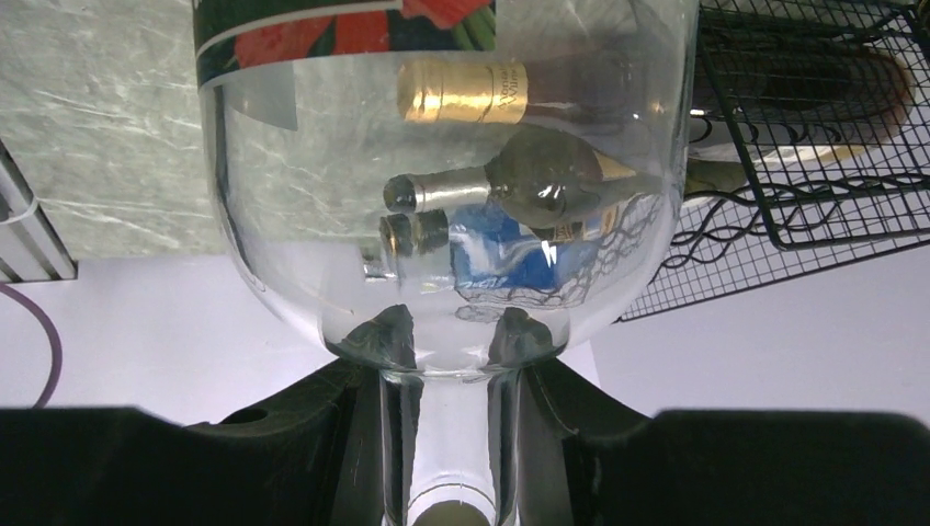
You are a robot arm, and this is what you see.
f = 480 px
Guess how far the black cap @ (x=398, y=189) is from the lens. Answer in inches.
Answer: 2.8
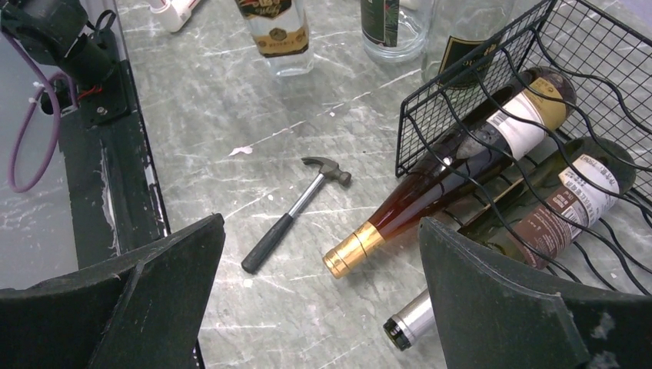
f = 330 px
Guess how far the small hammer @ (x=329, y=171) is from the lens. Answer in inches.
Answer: 16.2
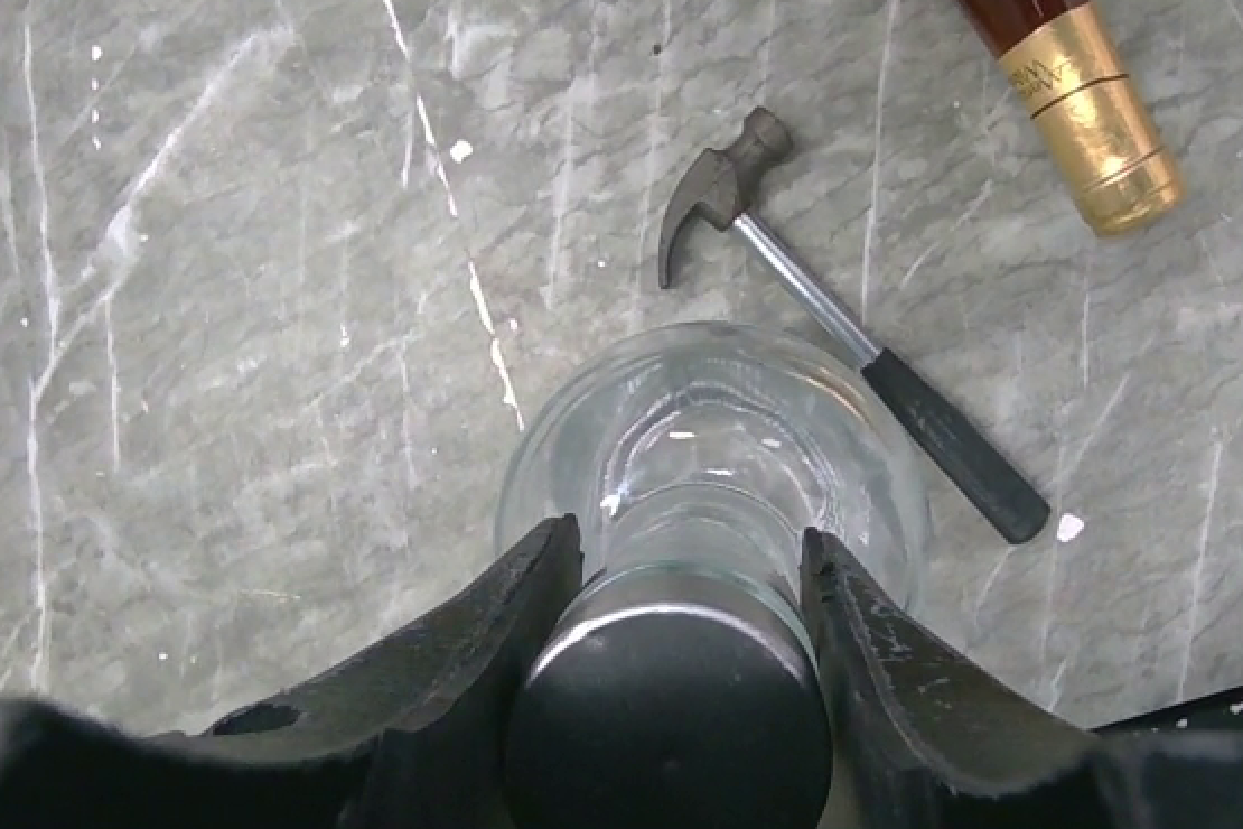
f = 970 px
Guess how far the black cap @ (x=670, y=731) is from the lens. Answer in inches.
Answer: 3.8
